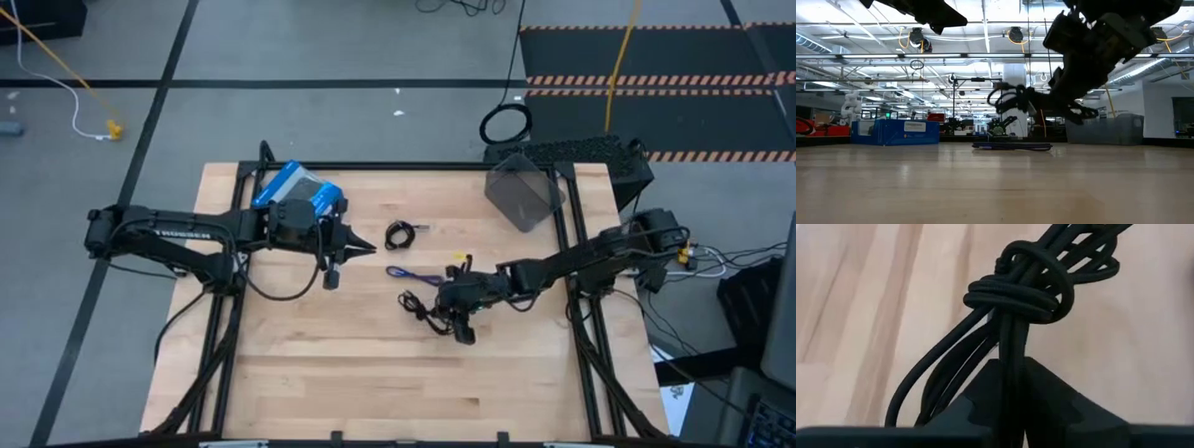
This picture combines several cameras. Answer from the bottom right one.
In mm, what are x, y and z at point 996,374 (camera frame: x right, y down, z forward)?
(0, 12, 88)

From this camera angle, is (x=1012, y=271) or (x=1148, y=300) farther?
(x=1148, y=300)

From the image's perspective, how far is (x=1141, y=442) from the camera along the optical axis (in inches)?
1.43

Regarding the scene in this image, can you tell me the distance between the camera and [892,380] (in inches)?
7.08

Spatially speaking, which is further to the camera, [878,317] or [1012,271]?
[878,317]

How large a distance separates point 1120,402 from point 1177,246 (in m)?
0.115

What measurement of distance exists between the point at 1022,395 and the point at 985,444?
49 millimetres

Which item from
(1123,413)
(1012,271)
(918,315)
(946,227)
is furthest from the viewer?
(946,227)

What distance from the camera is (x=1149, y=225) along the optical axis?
0.200m

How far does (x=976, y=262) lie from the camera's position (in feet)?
0.688

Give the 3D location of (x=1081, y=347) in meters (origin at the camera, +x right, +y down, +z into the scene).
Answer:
(0.052, 0.007, 0.172)

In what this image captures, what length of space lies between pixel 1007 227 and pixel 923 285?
0.082m

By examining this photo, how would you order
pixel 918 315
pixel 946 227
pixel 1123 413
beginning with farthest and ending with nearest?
pixel 946 227 > pixel 918 315 > pixel 1123 413

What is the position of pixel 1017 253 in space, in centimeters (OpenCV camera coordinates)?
(0.8, -3.0, 10.0)

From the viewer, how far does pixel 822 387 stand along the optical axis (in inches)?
7.27

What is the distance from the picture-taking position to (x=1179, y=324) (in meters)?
0.169

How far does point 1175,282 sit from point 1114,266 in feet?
0.314

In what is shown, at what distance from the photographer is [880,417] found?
17.1cm

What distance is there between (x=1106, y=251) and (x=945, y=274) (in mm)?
129

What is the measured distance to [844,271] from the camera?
0.740 ft

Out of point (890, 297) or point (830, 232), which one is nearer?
point (890, 297)

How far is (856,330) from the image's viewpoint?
0.200m

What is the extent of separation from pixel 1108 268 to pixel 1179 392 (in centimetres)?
8.8
